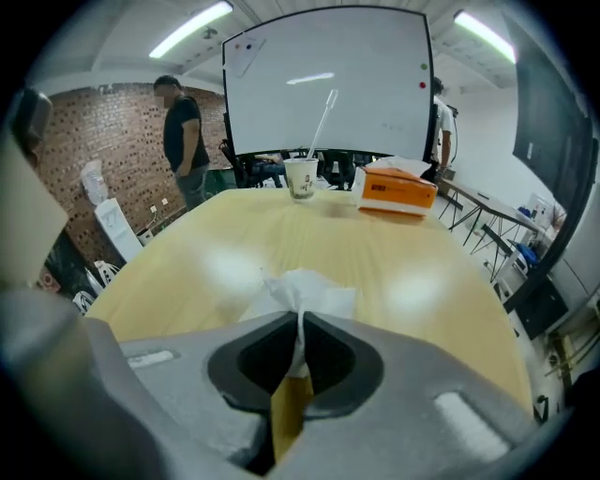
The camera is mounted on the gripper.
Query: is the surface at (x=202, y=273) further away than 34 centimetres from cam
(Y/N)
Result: N
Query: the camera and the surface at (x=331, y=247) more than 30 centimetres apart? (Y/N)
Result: N
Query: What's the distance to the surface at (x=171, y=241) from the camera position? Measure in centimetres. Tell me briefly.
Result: Somewhere near 21.2 centimetres.
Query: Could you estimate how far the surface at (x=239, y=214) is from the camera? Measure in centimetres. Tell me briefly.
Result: It's about 27.9 centimetres away.
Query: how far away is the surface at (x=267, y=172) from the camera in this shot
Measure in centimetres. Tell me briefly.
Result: Somewhere near 207.6 centimetres.
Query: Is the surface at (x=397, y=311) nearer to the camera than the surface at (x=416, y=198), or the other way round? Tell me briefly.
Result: The surface at (x=397, y=311) is nearer the lens.
